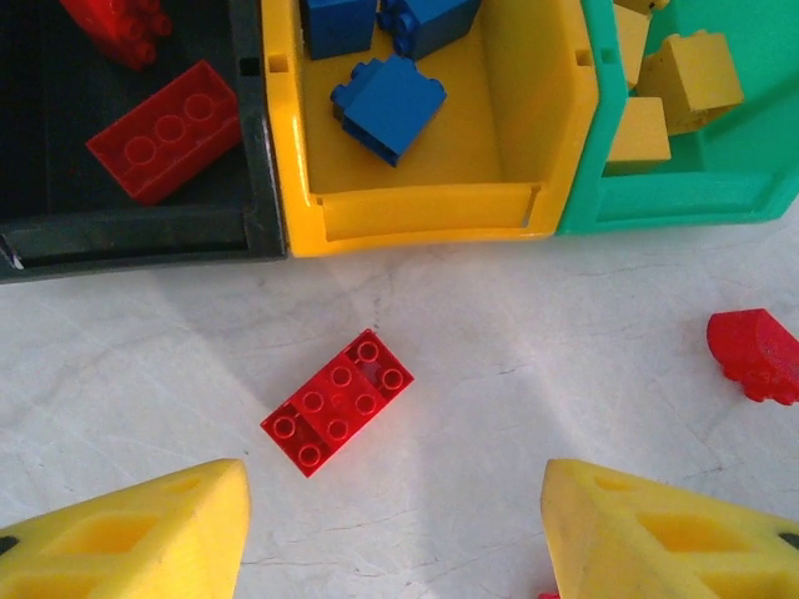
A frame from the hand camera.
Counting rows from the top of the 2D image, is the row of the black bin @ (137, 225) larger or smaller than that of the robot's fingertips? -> Smaller.
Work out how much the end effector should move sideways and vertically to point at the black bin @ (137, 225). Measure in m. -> Left 0.100 meters / up 0.015 meters.
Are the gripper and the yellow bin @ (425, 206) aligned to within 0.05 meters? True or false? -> True.
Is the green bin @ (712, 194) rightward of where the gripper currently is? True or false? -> True.
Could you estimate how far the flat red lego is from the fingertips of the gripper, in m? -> ~0.124 meters.
